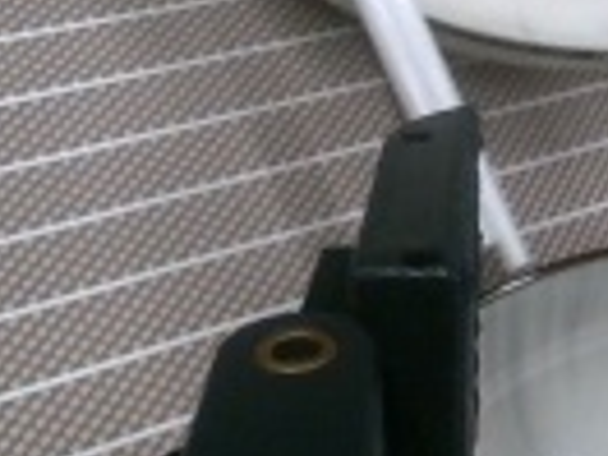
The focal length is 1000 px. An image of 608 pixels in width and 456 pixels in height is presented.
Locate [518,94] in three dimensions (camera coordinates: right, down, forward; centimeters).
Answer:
(4.5, -2.8, 20.4)

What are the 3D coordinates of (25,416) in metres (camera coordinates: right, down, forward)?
(-0.042, 0.029, 0.168)

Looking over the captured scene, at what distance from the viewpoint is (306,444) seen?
0.065m

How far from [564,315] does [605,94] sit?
82 mm

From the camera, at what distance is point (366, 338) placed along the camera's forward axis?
7.4 cm

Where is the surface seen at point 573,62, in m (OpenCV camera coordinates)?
(0.047, -0.029, 0.170)

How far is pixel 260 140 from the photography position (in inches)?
7.52

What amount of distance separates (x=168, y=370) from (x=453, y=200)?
98mm

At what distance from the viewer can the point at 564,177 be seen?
0.650ft

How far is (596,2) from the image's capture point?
0.667 ft

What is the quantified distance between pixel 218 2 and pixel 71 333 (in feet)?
0.231

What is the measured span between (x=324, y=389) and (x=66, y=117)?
0.129 m

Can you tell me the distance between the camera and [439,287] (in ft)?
0.246

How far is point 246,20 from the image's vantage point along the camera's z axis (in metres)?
0.201

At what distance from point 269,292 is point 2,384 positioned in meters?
0.044

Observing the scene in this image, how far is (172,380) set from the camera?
0.173 meters

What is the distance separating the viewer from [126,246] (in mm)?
180

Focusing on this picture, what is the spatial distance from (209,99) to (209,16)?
1.8 centimetres
